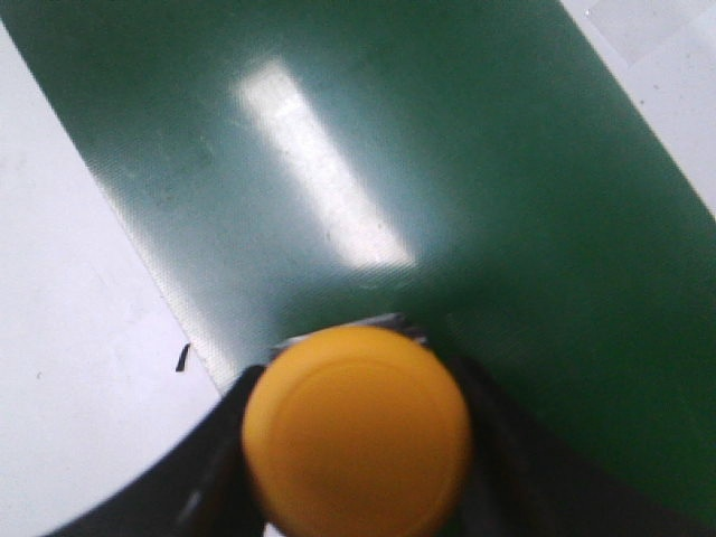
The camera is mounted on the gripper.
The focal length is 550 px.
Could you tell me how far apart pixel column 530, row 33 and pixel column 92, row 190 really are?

0.193 m

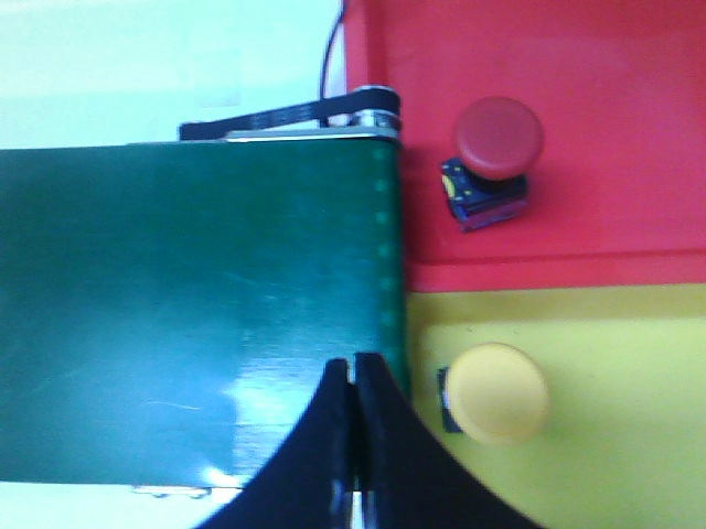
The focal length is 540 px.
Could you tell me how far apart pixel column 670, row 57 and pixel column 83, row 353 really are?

0.351 m

